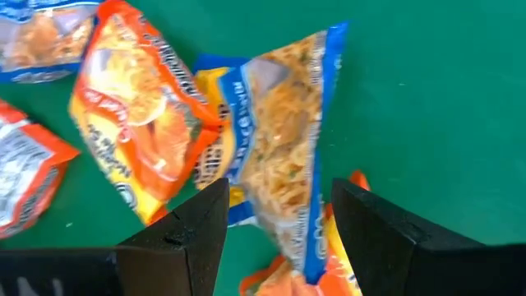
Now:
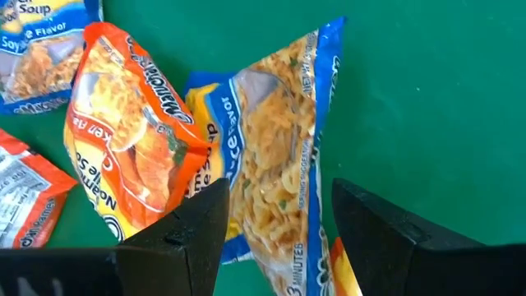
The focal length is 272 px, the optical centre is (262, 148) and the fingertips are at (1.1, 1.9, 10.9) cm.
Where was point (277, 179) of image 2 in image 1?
[287, 154]
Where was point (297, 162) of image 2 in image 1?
[304, 141]
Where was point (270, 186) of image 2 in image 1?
[281, 159]
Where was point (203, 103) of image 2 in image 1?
[215, 85]
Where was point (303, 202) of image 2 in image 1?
[308, 173]
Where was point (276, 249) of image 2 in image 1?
[284, 210]
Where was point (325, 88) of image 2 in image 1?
[331, 81]
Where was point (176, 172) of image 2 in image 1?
[191, 146]
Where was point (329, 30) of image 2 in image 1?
[336, 31]
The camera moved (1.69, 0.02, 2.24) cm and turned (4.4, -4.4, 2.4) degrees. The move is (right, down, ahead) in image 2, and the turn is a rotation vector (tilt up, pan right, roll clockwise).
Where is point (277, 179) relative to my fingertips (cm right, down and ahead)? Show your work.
In image 1: (287, 154)
Lens distortion: small
Corrected for the turn = (287, 154) rotated by (-4.4, 4.4, -2.4) degrees = (309, 174)
Parallax in x = 309 - 277 = 32 px
Pixels from centre = 309 - 262 = 47 px
Depth = (focal length · move right - pixels from centre · move ahead) / parallax = (272 · 1.69 - 47 · 2.24) / 32 = (459.68 - 105.28) / 32 = 354.4 / 32 = 11.1 cm
Right of the camera = (x - centre x) · depth / focal length = (277 - 262) · 11.1 / 272 = 0.6 cm
Down from the camera = (y - centre y) · depth / focal length = (179 - 148) · 11.1 / 272 = 1.3 cm
From the fingertips = (right, down, depth) - fingertips = (0.6, 1.3, 11.1) - (1.1, 1.9, 10.9) = (-0.5, -0.6, 0.2) cm
If I closed now, would that point be between the fingertips? yes
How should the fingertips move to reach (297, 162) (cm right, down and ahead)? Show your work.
In image 1: (304, 141)
Lens distortion: small
Corrected for the turn = (304, 141) rotated by (-4.4, 4.4, -2.4) degrees = (326, 160)
Parallax in x = 326 - 297 = 29 px
Pixels from centre = 326 - 262 = 64 px
Depth = (focal length · move right - pixels from centre · move ahead) / parallax = (272 · 1.69 - 64 · 2.24) / 29 = (459.68 - 143.36) / 29 = 316.32 / 29 = 10.9 cm
Right of the camera = (x - centre x) · depth / focal length = (297 - 262) · 10.9 / 272 = 1.4 cm
Down from the camera = (y - centre y) · depth / focal length = (162 - 148) · 10.9 / 272 = 0.6 cm
From the fingertips = (right, down, depth) - fingertips = (1.4, 0.6, 10.9) - (1.1, 1.9, 10.9) = (0.3, -1.3, 0.0) cm
If I closed now, would that point be between the fingertips? maybe
